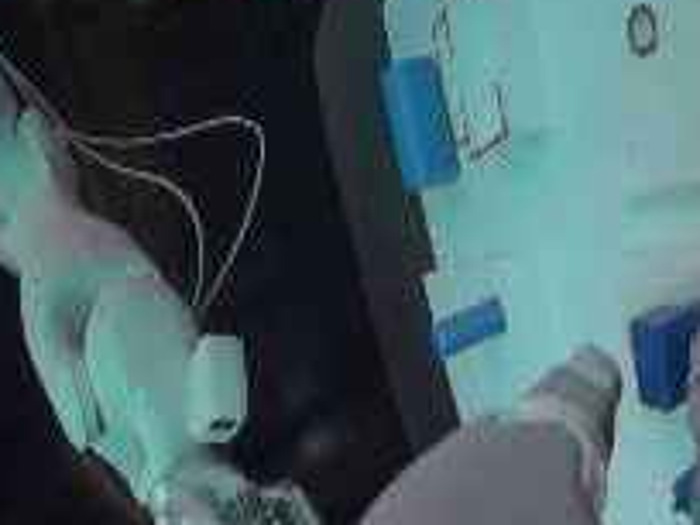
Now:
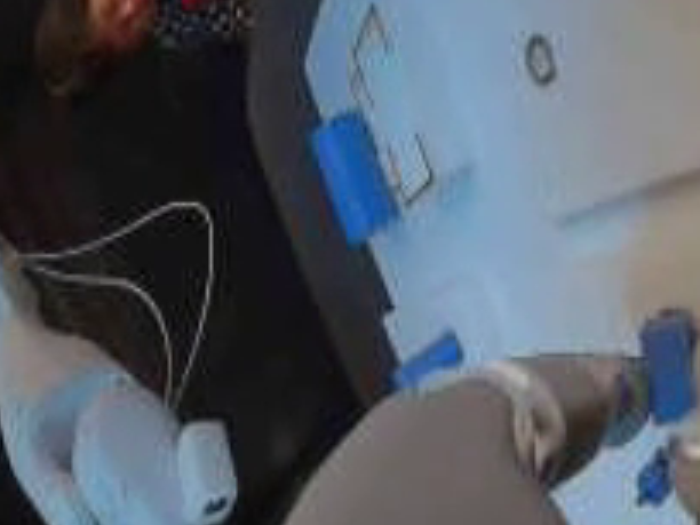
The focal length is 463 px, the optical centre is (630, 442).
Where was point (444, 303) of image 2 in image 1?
[493, 269]
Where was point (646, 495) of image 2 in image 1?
[679, 505]
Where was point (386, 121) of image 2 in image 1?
[464, 70]
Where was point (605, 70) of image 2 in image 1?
out of view
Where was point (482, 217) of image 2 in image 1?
[550, 184]
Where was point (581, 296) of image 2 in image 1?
[645, 282]
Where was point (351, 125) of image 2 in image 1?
[425, 69]
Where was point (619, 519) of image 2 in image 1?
out of view
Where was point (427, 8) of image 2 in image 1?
out of view
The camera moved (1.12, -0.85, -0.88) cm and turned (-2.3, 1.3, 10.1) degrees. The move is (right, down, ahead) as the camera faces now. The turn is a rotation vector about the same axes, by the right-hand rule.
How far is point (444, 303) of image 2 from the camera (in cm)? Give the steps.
In image 1: (493, 269)
Lens distortion: too large to triangulate
Depth ~ 24.4 cm
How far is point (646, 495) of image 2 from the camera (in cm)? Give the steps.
In image 1: (679, 505)
Lens distortion: too large to triangulate
Depth ~ 18.0 cm
